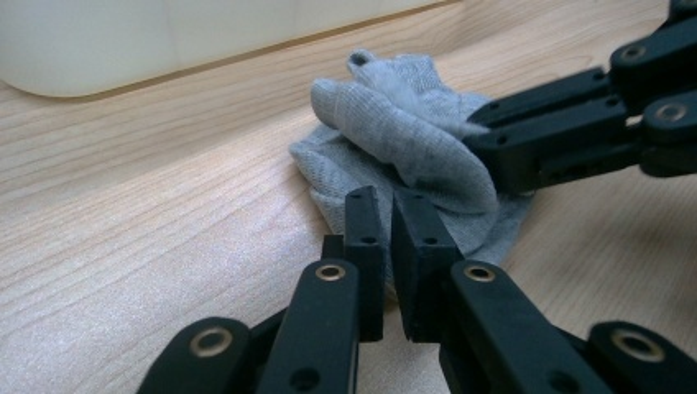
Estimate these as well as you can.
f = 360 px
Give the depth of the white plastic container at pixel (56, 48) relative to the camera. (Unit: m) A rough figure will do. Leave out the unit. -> 0.11
